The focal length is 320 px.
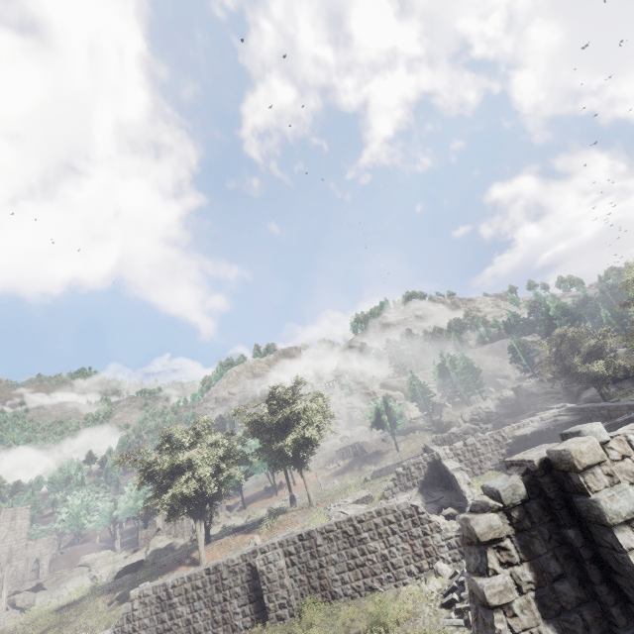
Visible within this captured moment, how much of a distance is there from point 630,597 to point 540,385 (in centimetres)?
4660

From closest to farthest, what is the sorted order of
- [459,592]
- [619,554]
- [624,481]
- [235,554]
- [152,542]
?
[619,554] < [624,481] < [459,592] < [235,554] < [152,542]

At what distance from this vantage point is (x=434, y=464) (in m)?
23.1

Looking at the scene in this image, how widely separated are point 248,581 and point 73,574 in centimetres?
4161

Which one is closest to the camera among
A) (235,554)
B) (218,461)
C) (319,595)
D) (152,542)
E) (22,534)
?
(319,595)

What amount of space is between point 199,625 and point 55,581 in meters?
38.5

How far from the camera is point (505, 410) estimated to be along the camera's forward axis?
46.7 m

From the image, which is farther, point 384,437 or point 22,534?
point 384,437

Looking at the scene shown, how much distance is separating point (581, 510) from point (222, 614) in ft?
54.0

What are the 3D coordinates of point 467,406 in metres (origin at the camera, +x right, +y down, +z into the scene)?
(26.13, 15.61, 55.19)

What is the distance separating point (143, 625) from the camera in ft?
51.0

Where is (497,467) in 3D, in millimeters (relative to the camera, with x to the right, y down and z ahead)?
(12654, 10504, 22188)

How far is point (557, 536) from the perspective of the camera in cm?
683

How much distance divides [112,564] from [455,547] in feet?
151

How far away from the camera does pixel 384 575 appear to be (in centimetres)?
1397

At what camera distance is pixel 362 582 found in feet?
46.2

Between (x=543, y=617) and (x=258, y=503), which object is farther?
(x=258, y=503)

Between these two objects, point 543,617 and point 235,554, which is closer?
point 543,617

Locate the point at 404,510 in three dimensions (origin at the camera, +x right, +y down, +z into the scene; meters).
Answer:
(4.00, 8.84, 14.47)

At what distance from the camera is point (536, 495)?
23.5ft

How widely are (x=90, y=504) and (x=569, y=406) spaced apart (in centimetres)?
9684

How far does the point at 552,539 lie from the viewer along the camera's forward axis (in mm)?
6809

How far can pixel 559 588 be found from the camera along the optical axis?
6449mm
